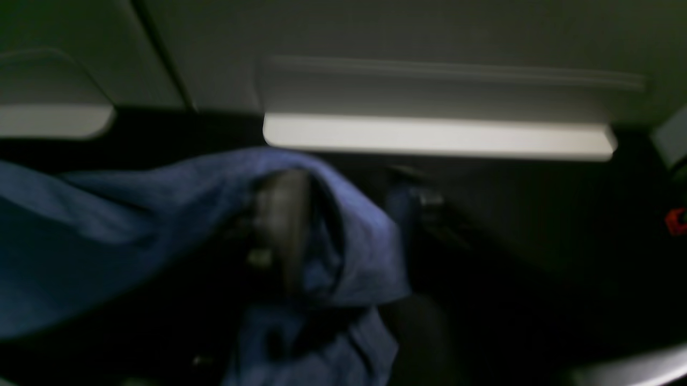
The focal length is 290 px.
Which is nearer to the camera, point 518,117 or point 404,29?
point 404,29

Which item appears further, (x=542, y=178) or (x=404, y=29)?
(x=542, y=178)

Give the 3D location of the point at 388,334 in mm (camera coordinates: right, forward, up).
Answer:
(46, 305, -146)

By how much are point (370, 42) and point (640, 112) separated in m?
0.424

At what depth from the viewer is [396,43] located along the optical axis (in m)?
0.313

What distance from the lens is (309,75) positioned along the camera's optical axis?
34.8 centimetres

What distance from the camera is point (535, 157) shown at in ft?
1.404

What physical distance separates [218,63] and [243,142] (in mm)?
99

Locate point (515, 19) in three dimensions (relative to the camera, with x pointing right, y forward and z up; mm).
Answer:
(169, 290, 173)

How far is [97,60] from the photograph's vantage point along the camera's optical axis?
32.6cm

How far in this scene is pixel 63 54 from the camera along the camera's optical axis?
319 mm

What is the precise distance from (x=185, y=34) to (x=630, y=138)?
25.38 inches

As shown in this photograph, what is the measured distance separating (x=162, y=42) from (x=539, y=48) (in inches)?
16.00

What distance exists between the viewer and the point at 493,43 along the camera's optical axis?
31.5cm

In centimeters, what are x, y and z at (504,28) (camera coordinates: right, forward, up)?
(16.4, 29.9, 16.9)

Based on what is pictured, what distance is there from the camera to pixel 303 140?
40.0cm

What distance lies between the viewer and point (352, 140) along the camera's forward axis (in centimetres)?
40.8

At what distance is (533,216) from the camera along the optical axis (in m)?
0.382

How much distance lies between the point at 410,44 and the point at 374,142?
133mm

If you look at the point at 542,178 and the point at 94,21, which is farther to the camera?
the point at 542,178

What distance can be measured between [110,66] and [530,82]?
0.502 meters
